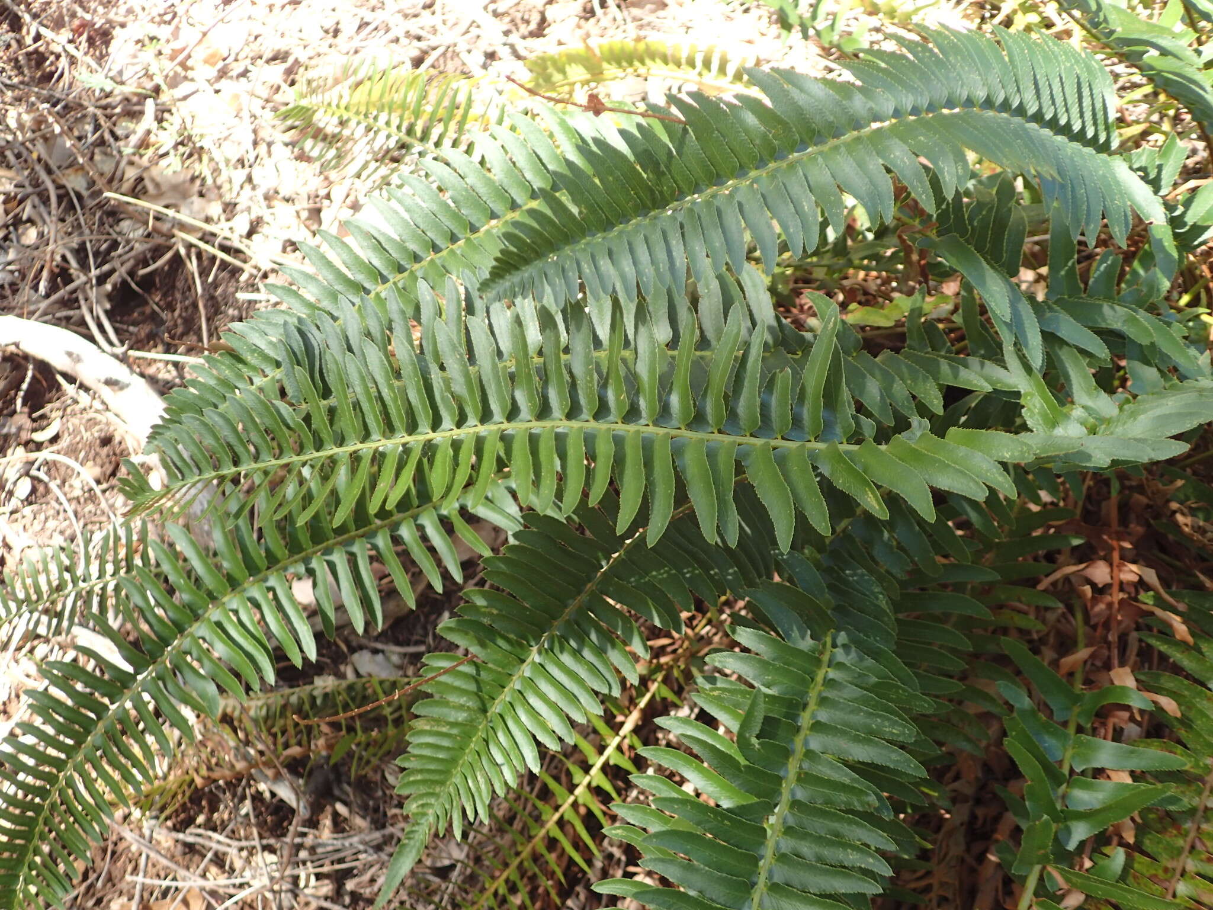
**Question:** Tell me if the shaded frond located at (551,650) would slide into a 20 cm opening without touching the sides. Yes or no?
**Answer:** Yes

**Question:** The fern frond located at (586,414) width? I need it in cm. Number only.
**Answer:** 12

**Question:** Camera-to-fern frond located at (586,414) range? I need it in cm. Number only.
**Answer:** 70

